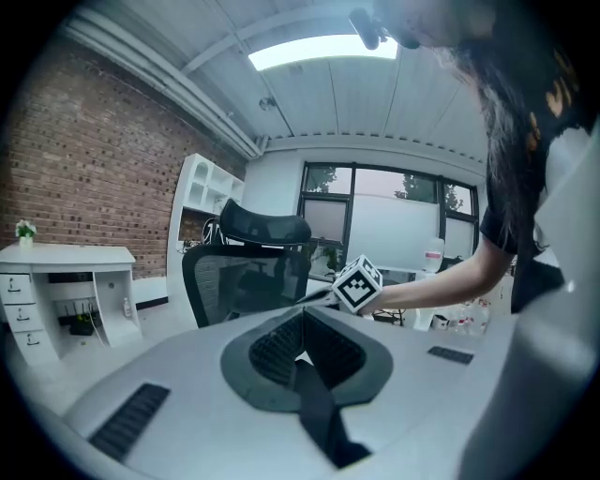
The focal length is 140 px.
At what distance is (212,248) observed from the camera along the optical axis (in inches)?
16.55

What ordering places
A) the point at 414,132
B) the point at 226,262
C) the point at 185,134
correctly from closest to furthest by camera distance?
1. the point at 226,262
2. the point at 185,134
3. the point at 414,132

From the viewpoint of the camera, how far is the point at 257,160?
97.53 inches

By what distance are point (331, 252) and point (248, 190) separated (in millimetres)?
1867

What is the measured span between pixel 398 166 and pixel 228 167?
294.5 cm

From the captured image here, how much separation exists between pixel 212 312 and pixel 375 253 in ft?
7.71

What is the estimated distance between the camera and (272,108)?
4.044 ft

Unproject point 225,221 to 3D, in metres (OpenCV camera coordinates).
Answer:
(-0.208, -0.047, 0.363)

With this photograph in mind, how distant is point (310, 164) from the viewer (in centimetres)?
248.4

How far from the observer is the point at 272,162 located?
2.39m

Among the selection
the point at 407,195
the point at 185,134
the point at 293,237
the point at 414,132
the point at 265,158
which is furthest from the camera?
the point at 265,158

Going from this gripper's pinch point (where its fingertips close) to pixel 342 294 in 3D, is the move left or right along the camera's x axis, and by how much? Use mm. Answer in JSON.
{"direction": "right", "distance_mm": 66}

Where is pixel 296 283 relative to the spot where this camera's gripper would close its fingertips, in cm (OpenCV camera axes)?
(-2.6, 15.3, 52.4)

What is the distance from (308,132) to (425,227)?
2552 mm

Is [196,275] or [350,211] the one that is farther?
[350,211]

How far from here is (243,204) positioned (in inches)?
97.63

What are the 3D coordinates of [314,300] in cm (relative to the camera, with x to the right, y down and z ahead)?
(3.1, 14.0, 30.4)

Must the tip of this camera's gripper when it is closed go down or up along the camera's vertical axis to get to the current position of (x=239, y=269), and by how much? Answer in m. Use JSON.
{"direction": "down", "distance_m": 0.058}

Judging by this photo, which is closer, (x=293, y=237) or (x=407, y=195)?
(x=293, y=237)

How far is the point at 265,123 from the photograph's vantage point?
6.210ft

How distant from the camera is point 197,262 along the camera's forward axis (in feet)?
1.24

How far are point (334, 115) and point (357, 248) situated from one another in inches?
81.42

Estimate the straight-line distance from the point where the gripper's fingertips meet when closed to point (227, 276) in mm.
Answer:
433

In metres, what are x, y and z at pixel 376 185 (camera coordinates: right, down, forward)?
(1.313, -0.931, 2.197)

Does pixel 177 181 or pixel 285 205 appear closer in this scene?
pixel 177 181

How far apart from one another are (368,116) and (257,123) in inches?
67.30

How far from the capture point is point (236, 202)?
2.12 metres
